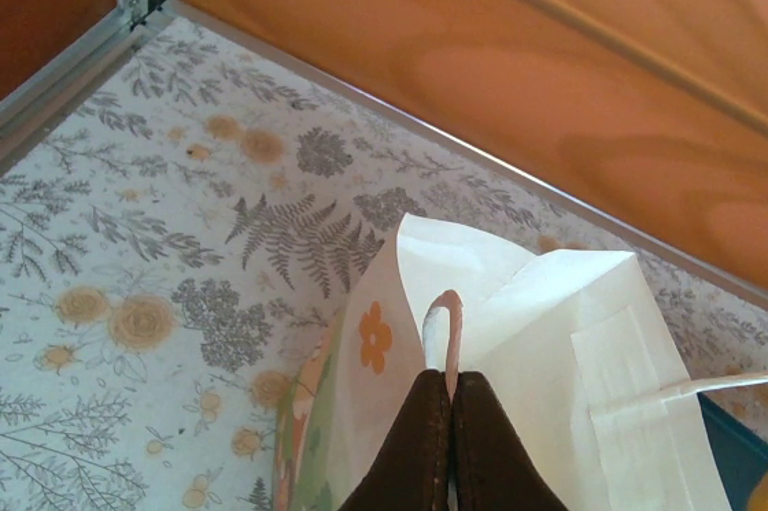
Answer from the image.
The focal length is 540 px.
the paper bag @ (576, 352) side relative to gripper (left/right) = Right.
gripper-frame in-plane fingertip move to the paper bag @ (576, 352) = Right: 5.9 centimetres, then down: 9.2 centimetres.
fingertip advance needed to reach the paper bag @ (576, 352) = 11.8 centimetres.
